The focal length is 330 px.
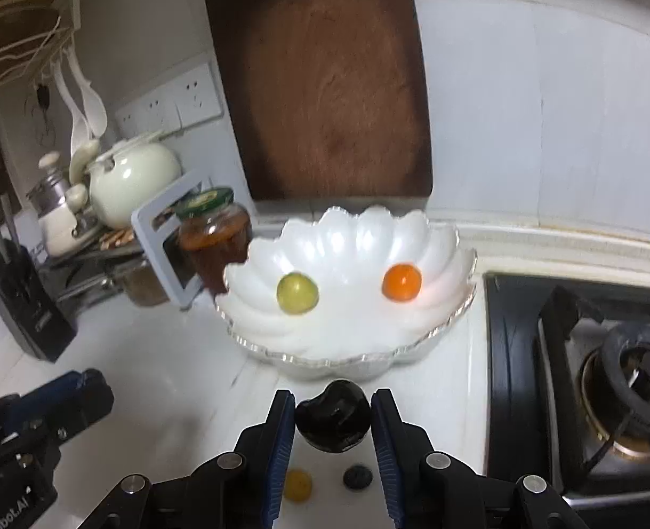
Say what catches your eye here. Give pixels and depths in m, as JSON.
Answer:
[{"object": "orange round fruit", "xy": [402, 282], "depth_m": 0.354}, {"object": "yellow-green round fruit", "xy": [296, 293], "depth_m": 0.361}]

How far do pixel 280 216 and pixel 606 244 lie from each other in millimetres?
507

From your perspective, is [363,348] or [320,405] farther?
[363,348]

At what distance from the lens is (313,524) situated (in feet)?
0.606

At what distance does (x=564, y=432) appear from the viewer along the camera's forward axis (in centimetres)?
16.7

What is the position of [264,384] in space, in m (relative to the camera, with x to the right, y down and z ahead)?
(-0.062, 0.120, 0.313)

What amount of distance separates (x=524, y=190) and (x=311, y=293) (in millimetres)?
310

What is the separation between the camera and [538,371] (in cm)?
25.1

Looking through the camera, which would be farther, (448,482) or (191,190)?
(191,190)

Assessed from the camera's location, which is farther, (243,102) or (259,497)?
(243,102)

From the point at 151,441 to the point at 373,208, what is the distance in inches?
15.77

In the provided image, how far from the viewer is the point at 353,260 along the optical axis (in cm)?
45.0

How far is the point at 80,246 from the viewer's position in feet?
1.491

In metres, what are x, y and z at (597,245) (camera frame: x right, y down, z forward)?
(0.383, -0.043, 0.349)

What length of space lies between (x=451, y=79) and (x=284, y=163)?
0.246m

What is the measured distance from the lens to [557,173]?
34.0 centimetres

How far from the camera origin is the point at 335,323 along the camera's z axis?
14.18 inches

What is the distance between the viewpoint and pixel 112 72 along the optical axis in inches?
17.63
